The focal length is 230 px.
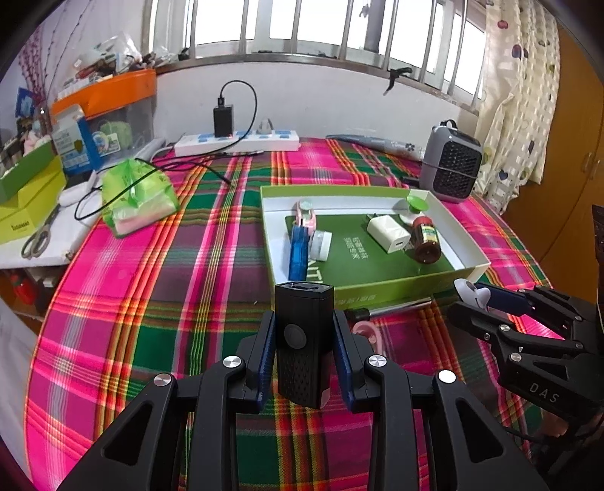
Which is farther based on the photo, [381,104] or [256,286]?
[381,104]

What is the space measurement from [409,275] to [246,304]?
161 millimetres

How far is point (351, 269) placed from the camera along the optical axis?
8.59 inches

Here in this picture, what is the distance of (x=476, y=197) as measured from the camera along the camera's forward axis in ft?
1.361

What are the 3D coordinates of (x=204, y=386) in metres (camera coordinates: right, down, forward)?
(-0.031, 0.042, 0.062)

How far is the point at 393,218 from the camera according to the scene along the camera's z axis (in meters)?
0.290

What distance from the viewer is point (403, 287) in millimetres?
177

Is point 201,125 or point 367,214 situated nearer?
point 367,214

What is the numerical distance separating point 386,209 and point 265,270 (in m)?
0.190

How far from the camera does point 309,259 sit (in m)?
0.220

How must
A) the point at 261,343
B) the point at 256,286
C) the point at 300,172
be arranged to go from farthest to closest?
the point at 300,172
the point at 256,286
the point at 261,343

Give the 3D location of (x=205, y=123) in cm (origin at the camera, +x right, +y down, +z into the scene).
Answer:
(-27.1, -37.8, 54.0)

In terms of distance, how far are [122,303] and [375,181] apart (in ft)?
1.262

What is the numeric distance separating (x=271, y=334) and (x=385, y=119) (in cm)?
73.8

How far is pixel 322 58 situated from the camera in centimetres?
45.9

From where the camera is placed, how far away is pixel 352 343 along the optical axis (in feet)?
0.292

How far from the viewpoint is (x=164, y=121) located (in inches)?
19.75

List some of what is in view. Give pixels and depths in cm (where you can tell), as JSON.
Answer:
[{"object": "orange-lidded bin", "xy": [110, 106]}, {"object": "green tray", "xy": [384, 293], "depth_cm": 17.7}]
